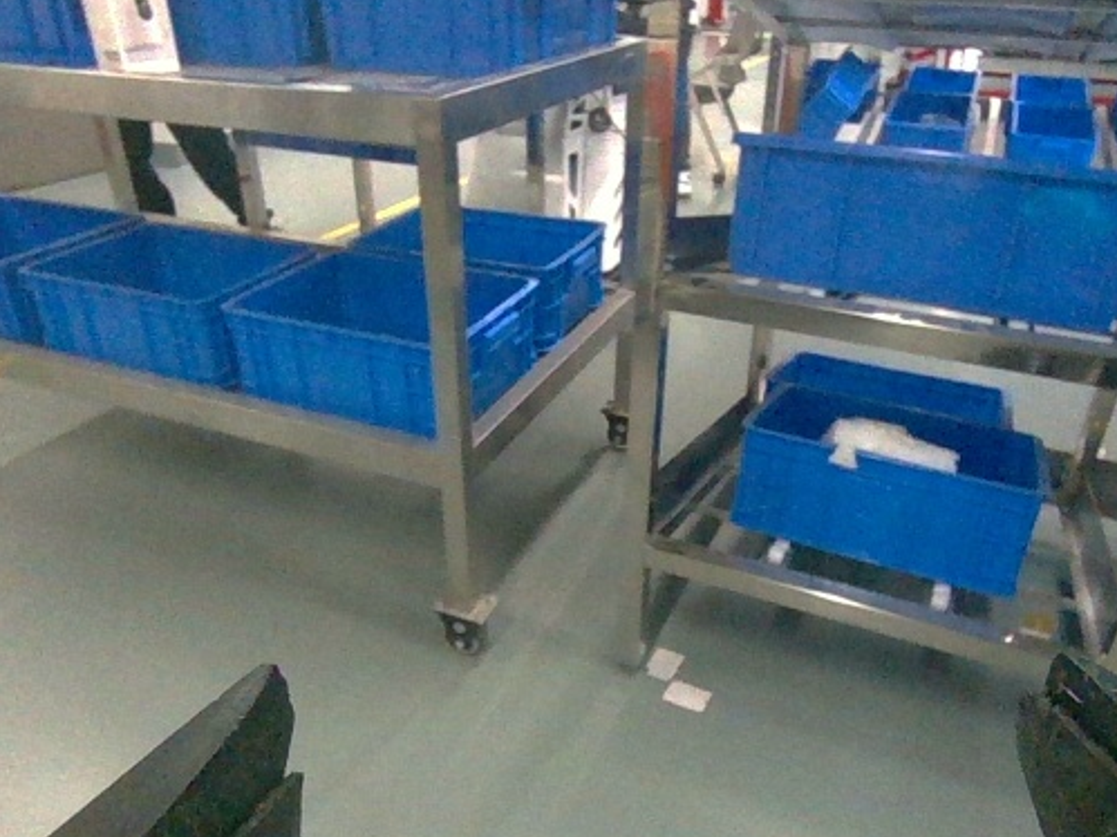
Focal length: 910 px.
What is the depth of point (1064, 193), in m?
0.995
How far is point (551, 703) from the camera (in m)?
1.461
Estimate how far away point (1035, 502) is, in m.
1.216
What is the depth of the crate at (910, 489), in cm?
125.0
